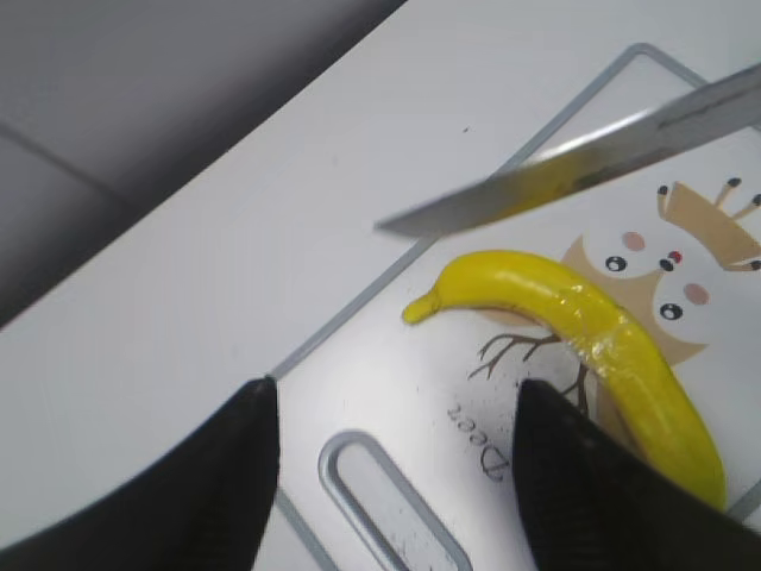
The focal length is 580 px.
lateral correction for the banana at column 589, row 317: right
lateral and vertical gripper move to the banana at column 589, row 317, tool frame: right: 10.2 centimetres, down: 5.6 centimetres
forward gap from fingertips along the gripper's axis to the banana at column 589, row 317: 17.2 centimetres
